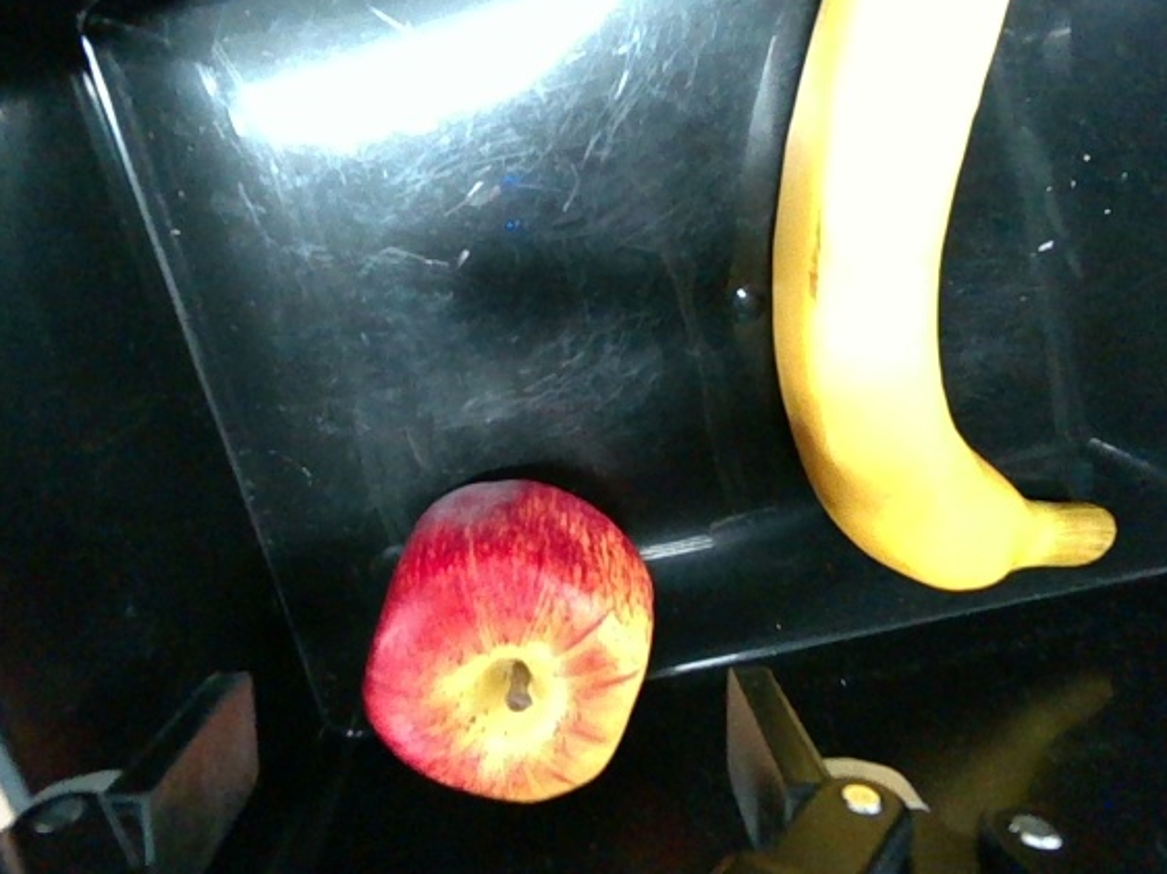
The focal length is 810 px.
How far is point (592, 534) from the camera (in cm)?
19.9
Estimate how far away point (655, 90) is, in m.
0.202
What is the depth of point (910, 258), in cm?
18.1
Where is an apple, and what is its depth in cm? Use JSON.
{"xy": [509, 654], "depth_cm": 17.6}
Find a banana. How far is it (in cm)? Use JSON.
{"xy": [916, 1], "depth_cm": 16.8}
